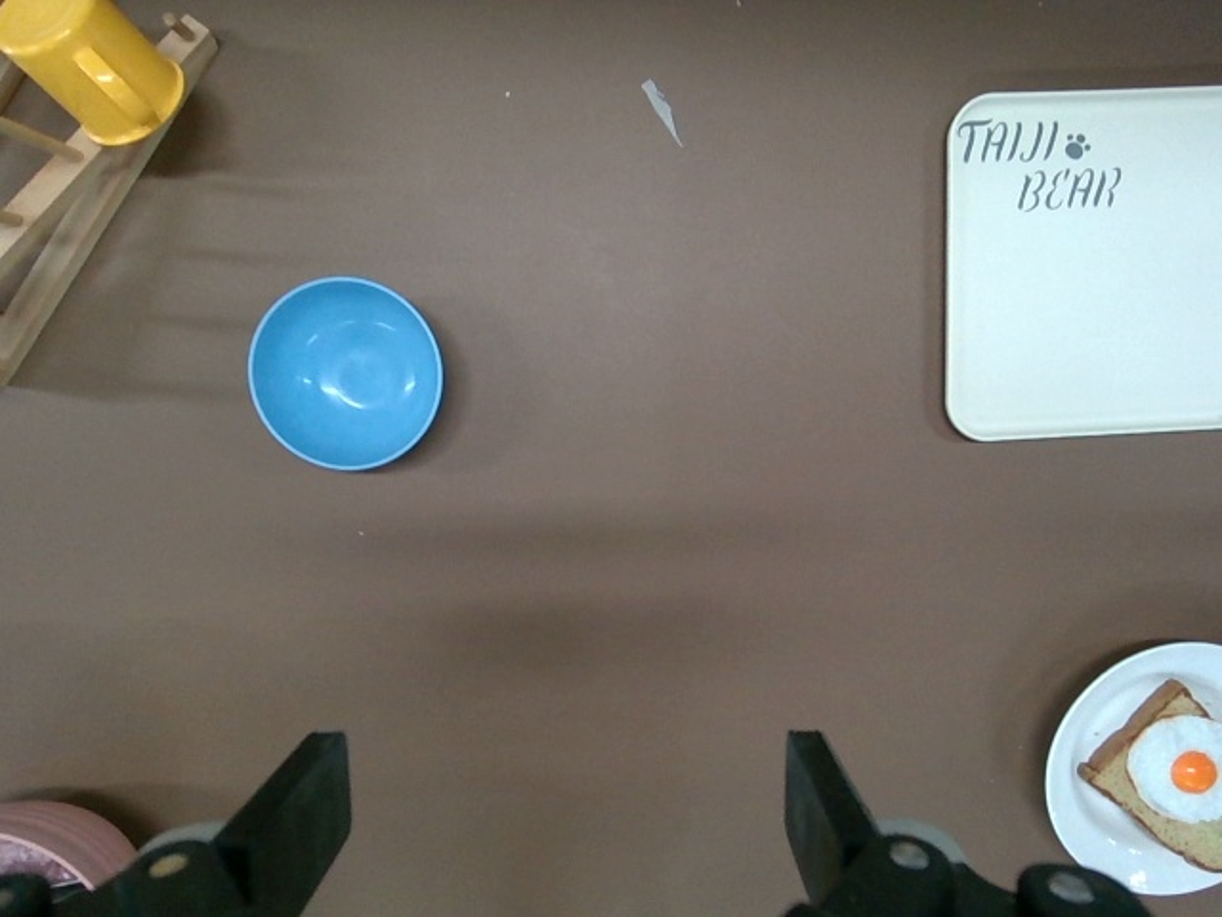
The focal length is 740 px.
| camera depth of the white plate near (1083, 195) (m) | 0.58 |
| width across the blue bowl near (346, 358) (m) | 0.13 |
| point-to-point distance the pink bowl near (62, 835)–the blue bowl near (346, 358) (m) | 0.41 |
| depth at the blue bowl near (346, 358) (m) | 0.56 |
